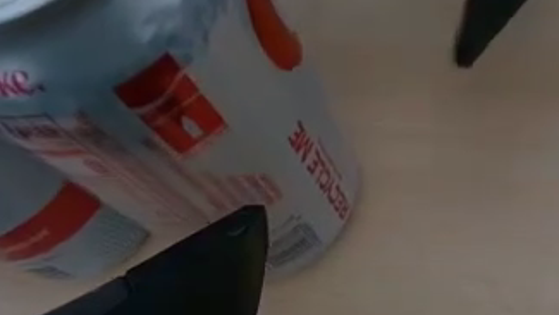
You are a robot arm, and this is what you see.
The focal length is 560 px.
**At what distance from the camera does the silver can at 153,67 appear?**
10.1cm

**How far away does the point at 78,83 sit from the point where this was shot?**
9.7cm

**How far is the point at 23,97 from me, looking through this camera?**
9.9cm

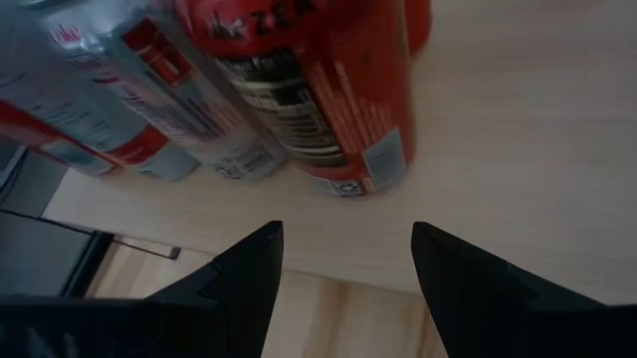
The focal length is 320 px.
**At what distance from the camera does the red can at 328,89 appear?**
9.0cm

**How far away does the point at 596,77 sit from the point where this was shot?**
15.8cm

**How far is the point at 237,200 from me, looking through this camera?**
19.6cm

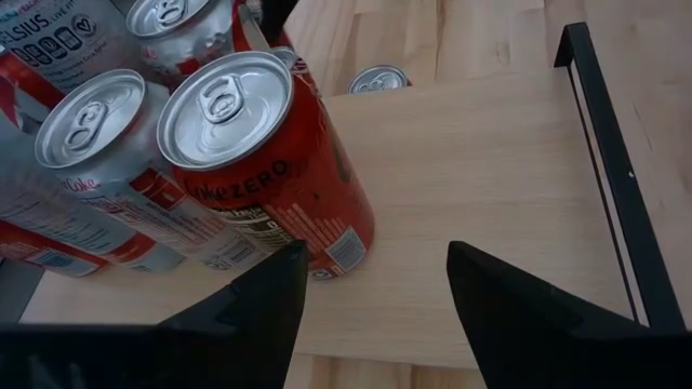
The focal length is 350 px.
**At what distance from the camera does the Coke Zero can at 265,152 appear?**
11.4cm

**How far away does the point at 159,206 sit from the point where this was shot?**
15.3cm

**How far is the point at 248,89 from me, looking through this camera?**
12.6cm

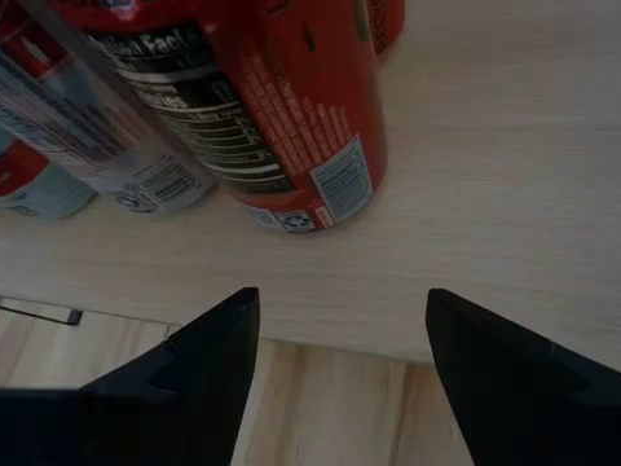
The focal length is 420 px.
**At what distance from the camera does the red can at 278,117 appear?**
9.5cm

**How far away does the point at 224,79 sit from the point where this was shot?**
8.1cm

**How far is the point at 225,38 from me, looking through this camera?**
7.4cm

